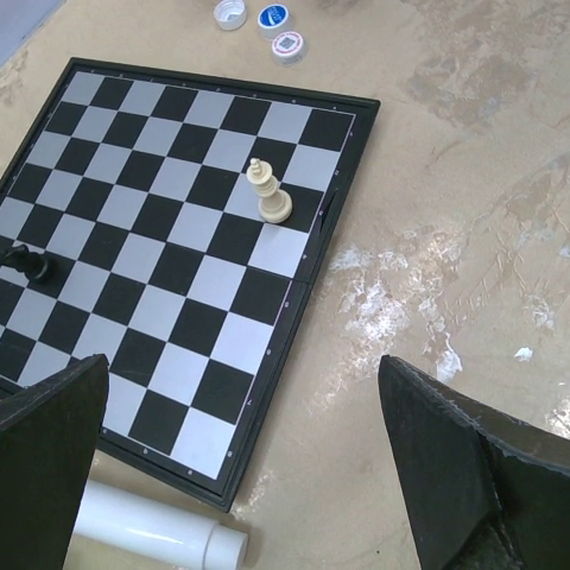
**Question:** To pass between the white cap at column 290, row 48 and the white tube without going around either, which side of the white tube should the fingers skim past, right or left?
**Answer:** right

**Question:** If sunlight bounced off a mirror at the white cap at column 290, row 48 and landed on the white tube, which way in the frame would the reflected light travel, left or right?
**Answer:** left

